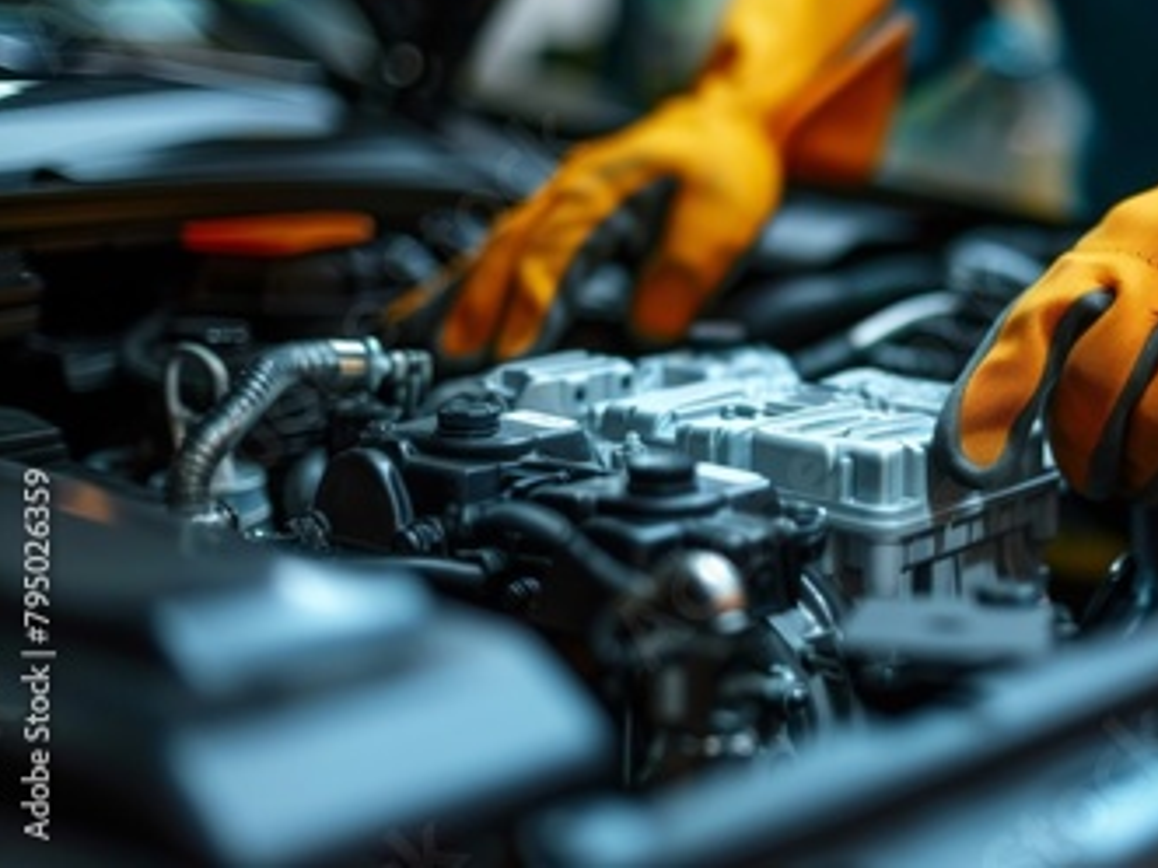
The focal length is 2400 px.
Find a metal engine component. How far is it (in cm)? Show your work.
Pixel: (813, 456)
Endpoints: (505, 365), (1044, 540)
Size in the image = sqrt((1044 - 505)^2 + (540 - 365)^2) = 567 px
Real size ≈ 18.8 cm
Depth = focal length * real size / size in the image = 2400 * 18.8 / 567 = 79.6 cm
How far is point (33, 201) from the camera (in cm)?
85.3
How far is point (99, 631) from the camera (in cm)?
54.1
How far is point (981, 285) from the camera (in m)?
1.042
